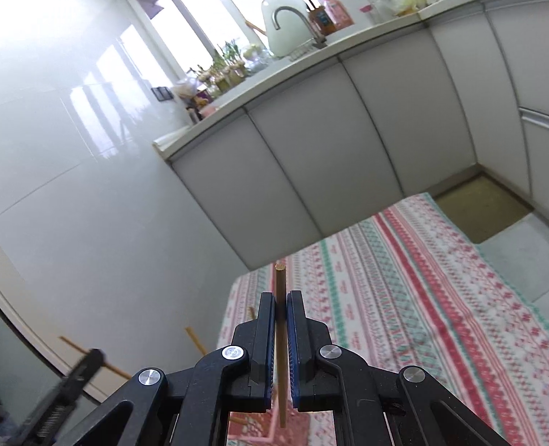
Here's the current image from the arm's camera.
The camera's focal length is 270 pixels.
<question>is point <404, 27> closer than 30 cm to the camera</question>
<answer>no</answer>
<question>Give a pixel on the pink holder, and its distance along the optical axis in centimeters. Answer "NOT_FOUND" if you can't see it.</question>
<answer><294, 430>, 27.8 cm</answer>
<question>Depth-wise, point <490, 207> or point <441, 202>: which comes first?</question>
<answer>It's point <490, 207>.</answer>
